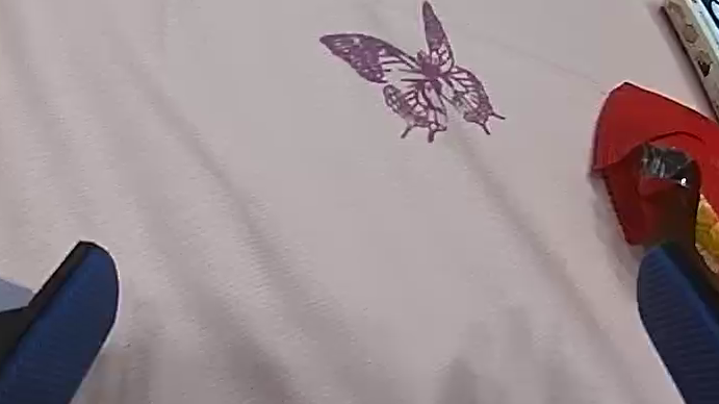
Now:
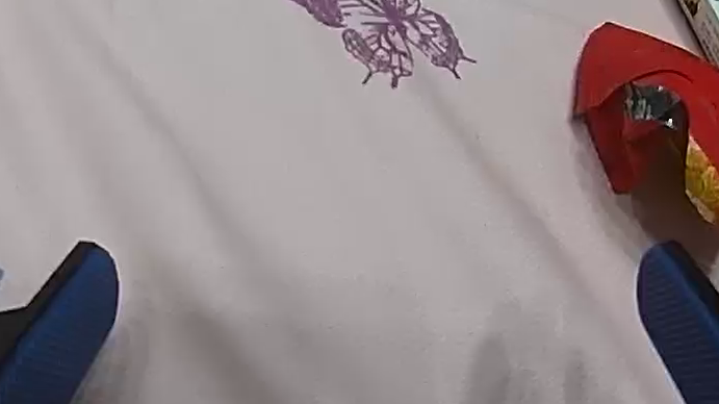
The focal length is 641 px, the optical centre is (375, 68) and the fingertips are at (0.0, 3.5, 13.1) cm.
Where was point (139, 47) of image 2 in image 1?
[191, 93]
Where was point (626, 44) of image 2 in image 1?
[643, 104]
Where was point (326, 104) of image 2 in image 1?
[366, 156]
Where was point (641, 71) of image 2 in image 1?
[657, 132]
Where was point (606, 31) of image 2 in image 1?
[624, 91]
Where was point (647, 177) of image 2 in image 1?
[660, 230]
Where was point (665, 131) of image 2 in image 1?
[678, 189]
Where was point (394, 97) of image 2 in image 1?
[431, 151]
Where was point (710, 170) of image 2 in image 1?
[718, 225]
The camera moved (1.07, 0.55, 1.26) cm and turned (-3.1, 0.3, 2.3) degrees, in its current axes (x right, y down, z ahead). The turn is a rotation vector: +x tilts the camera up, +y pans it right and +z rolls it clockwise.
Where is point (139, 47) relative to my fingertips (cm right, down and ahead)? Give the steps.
Same point in image 1: (191, 93)
Lens distortion: too large to triangulate
Depth by eye ≈ 16.8 cm
Right of the camera ≈ -6.5 cm
Down from the camera ≈ -0.6 cm
From the fingertips = (right, down, depth) − fingertips = (-6.5, -0.6, 16.8) − (0.0, 3.5, 13.1) = (-6.5, -4.1, 3.7) cm
Between the fingers? no
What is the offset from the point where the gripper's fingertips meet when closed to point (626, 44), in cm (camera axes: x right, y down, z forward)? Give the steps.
Same point in image 1: (643, 104)
Lens distortion: too large to triangulate
Depth by eye ≈ 19.7 cm
Right of the camera ≈ 8.2 cm
Down from the camera ≈ -0.8 cm
From the fingertips = (right, down, depth) − fingertips = (8.2, -0.8, 19.7) − (0.0, 3.5, 13.1) = (8.2, -4.3, 6.6) cm
Between the fingers? no
